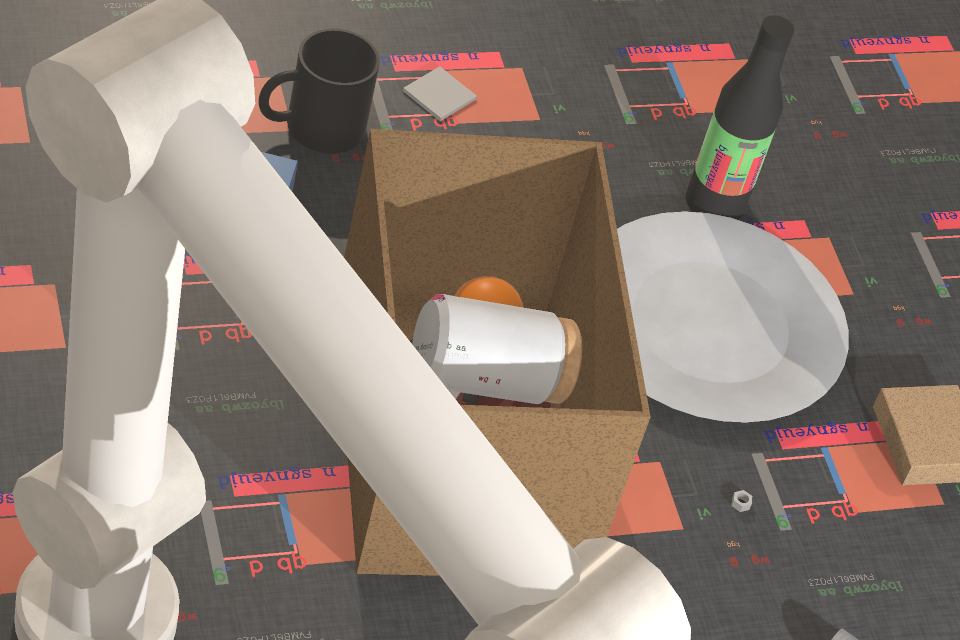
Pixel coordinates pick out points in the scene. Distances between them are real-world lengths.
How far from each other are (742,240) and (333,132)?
40.3 centimetres

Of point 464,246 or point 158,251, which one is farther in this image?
point 464,246

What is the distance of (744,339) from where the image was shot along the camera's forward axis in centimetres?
232.6

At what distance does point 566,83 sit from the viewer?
251.8cm

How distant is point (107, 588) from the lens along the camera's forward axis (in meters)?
1.91

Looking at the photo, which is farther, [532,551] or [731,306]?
[731,306]

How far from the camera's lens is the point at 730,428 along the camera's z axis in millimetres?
2257

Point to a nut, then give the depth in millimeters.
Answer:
(744,497), 2202 millimeters

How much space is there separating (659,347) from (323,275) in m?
0.81

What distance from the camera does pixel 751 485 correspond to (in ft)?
7.28

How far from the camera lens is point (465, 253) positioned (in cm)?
223.4

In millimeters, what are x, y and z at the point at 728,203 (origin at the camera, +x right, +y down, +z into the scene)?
(238, -111, 2405)

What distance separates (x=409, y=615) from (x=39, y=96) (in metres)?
0.67

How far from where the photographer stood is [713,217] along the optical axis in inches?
94.85

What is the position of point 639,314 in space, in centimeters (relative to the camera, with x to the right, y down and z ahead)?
(14.7, -0.5, 232.4)

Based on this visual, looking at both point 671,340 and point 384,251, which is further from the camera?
point 671,340

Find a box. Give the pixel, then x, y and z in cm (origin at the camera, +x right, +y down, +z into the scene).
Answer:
[922, 432], at (39.7, 10.1, 225.7)

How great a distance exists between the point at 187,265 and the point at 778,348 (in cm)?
54.9

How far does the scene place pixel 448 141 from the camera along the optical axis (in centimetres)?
212.4
